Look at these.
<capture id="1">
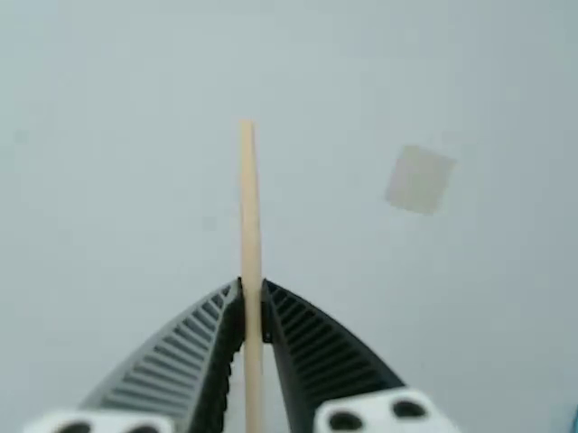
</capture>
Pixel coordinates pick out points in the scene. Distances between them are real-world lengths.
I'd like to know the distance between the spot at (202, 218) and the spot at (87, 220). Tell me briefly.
Close to 0.092 m.
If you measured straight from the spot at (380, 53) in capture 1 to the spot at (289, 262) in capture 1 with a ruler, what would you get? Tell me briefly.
The distance is about 0.198 m.
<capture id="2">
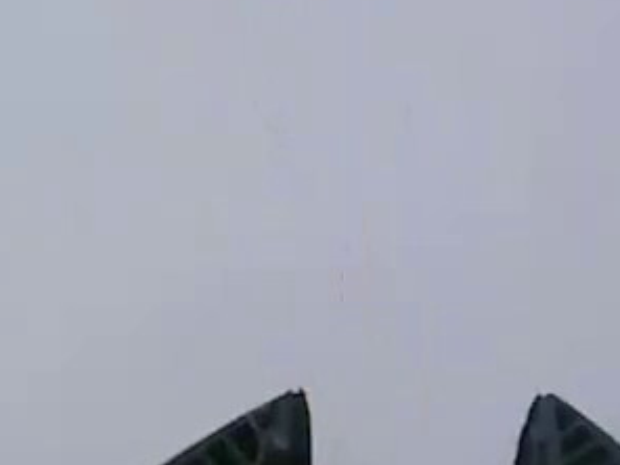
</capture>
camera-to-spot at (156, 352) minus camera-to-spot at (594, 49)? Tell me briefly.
It's 0.075 m deeper.
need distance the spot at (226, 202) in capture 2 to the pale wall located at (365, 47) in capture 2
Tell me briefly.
Straight line: 0.074 m.
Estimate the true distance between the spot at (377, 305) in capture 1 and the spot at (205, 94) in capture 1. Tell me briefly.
I'd say 0.271 m.
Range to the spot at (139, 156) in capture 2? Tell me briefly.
0.338 m.
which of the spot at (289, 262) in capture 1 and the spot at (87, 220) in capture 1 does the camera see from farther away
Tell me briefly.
The spot at (289, 262) in capture 1.
